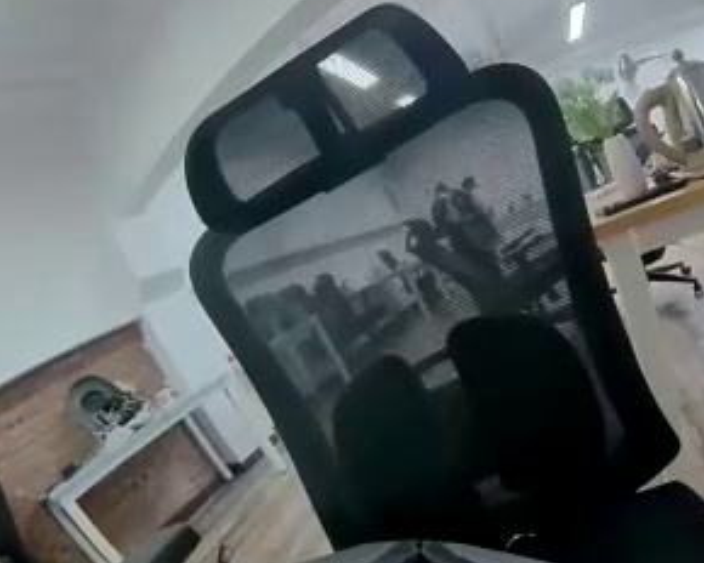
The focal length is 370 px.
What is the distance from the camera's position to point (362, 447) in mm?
420

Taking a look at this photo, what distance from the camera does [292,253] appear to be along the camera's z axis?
477 mm

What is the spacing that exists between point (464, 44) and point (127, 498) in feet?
20.570

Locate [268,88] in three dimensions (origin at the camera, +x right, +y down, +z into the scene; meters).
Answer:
(-0.114, -0.253, 0.478)

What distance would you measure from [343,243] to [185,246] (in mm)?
2812

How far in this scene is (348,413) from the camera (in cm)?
43.2

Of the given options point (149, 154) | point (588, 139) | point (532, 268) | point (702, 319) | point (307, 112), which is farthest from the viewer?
point (149, 154)

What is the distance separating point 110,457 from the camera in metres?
1.541

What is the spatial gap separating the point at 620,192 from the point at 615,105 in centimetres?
17.4

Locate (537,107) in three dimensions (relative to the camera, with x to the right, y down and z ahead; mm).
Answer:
(199, -206, 375)

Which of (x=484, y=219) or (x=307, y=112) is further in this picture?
(x=307, y=112)

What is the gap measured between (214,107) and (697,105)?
87.92 inches

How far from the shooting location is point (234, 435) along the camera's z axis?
2.660 metres

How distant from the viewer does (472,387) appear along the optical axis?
0.382m

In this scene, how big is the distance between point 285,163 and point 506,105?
27.1 centimetres

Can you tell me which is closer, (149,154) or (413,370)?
(413,370)

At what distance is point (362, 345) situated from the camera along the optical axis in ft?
1.431

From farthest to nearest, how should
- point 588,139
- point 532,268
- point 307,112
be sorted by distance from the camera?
point 588,139 > point 307,112 > point 532,268

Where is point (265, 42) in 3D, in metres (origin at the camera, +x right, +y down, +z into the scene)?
(-0.457, -1.194, 1.769)

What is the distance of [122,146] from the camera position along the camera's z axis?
241.7cm

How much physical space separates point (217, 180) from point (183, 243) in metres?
2.718

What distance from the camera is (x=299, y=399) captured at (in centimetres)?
45.7

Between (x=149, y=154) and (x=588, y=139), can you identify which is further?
(x=149, y=154)
